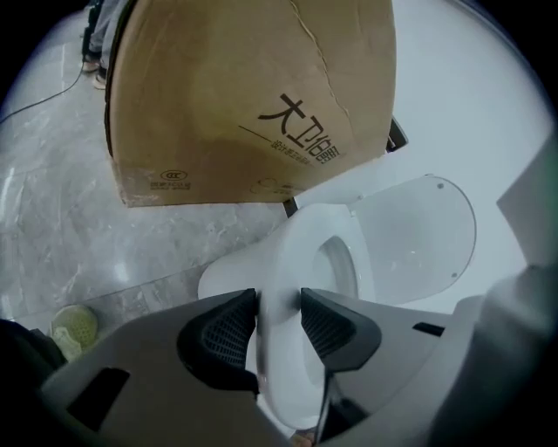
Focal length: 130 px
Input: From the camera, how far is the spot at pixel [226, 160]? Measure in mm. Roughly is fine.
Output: I'd say 272 mm.
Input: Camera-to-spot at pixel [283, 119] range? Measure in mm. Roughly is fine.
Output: 209 mm or so.
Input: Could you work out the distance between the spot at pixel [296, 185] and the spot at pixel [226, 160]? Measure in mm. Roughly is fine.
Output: Just about 391 mm.
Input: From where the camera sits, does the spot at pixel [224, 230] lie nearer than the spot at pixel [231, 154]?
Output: No
